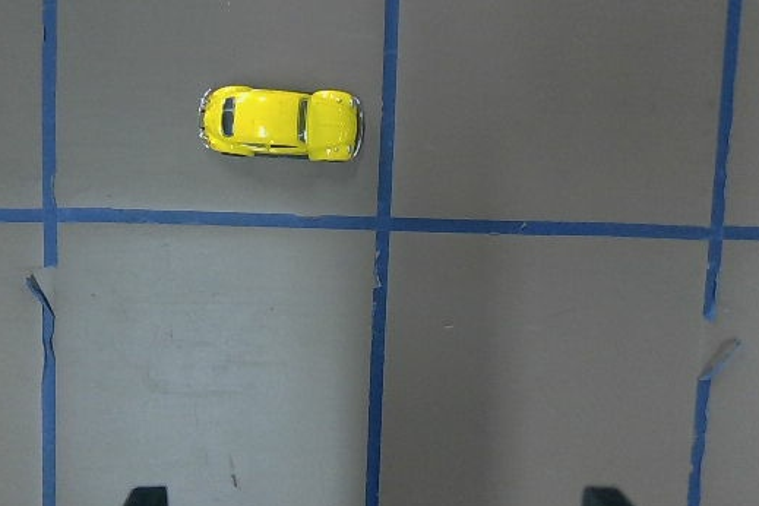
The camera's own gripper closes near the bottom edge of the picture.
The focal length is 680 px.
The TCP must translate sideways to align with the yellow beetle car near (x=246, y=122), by 2.3 in to the left.
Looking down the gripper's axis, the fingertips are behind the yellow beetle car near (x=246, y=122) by 11.7 in.
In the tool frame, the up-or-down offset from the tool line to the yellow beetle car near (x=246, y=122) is 4.6 in up.
